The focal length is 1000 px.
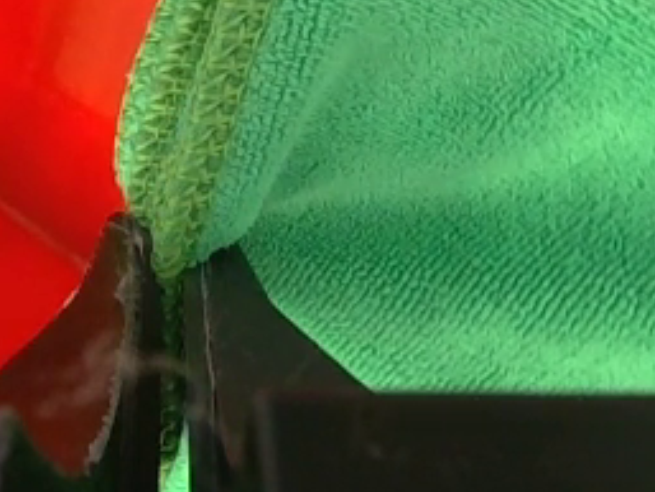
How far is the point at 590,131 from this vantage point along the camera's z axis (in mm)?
139

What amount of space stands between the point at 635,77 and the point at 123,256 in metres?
0.071

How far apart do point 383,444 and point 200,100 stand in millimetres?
87

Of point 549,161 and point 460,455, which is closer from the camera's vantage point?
point 460,455

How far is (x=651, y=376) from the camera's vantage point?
0.484 ft

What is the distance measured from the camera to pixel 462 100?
0.453 feet

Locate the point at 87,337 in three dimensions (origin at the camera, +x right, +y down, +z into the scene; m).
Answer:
(-0.024, 0.009, 0.098)

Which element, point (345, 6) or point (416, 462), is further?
point (345, 6)

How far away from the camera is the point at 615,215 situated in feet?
0.469

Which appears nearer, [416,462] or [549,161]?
[416,462]

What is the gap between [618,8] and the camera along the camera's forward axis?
0.131m

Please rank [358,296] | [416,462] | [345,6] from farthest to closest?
[358,296]
[345,6]
[416,462]

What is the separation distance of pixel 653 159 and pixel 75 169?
0.609 ft

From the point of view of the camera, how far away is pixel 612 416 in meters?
0.037

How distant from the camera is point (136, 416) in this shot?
0.084 m

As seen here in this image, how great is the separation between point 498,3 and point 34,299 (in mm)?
186

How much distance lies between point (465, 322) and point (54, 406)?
80 millimetres

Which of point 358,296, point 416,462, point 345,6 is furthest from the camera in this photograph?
point 358,296

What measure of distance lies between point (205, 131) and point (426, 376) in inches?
2.14

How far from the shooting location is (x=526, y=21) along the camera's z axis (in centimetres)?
13.2

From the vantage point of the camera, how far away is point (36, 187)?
290 millimetres

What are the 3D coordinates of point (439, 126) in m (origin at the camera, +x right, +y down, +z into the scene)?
(0.015, -0.017, 0.140)

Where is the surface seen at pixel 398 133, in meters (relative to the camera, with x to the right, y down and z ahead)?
(0.010, -0.016, 0.140)
